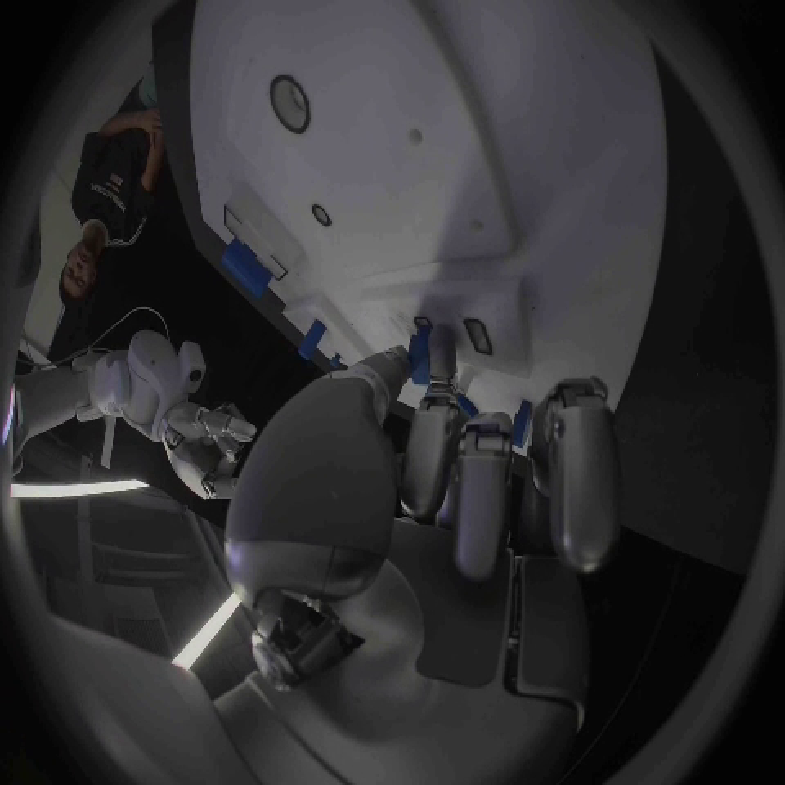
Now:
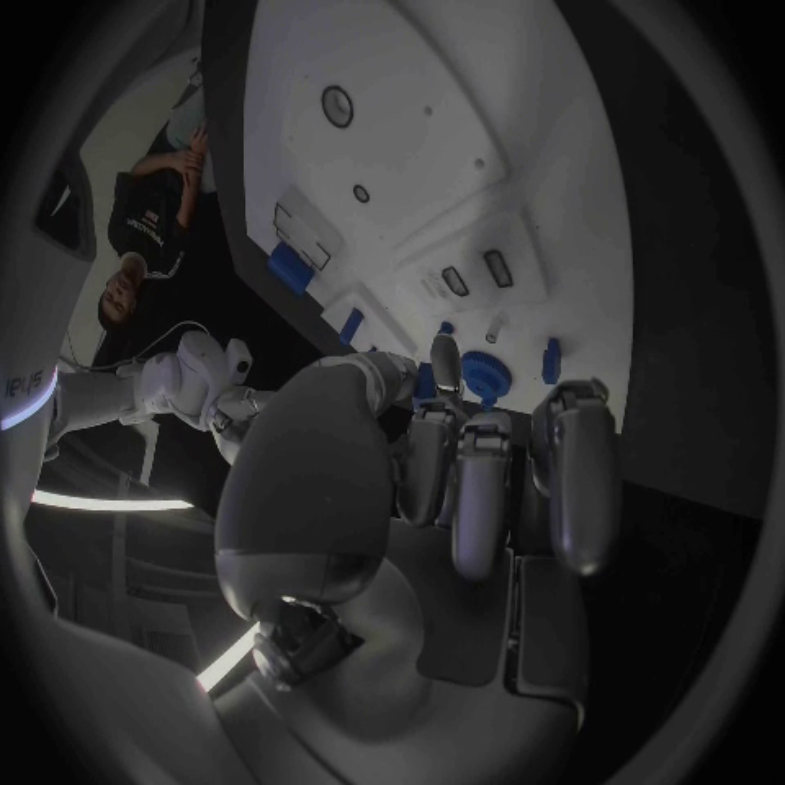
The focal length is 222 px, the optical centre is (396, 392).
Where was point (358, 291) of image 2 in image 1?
[321, 305]
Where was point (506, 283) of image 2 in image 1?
[484, 350]
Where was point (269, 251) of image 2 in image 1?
[225, 240]
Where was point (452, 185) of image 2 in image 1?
[436, 238]
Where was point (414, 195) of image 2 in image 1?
[386, 235]
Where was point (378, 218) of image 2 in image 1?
[341, 246]
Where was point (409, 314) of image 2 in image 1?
[375, 336]
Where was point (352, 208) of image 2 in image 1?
[311, 226]
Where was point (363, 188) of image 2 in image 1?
[324, 210]
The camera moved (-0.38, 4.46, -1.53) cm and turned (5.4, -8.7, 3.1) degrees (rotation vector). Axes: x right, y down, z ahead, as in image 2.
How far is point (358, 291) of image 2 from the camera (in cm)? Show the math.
In image 1: (321, 305)
Lens distortion: too large to triangulate
Depth by eye ≈ 23.6 cm
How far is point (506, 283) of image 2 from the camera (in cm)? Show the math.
In image 1: (484, 350)
Lens distortion: too large to triangulate
Depth by eye ≈ 12.5 cm
